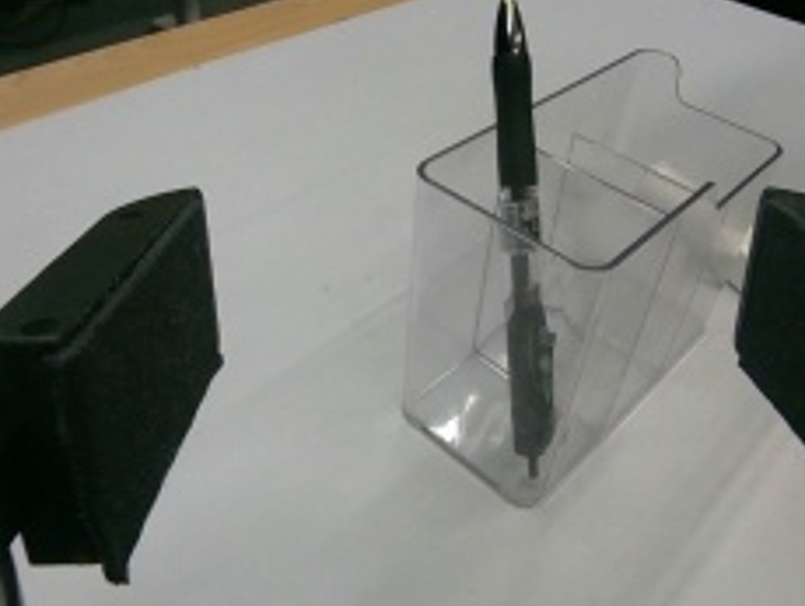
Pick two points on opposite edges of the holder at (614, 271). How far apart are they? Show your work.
Real size ≈ 15.3 cm
Edge pixels: (414, 425), (683, 102)
Size in the image = √((683 − 414)² + (425 − 102)²) = 420 px
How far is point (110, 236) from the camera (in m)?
0.091
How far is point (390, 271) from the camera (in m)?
0.331
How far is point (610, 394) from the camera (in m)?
0.244
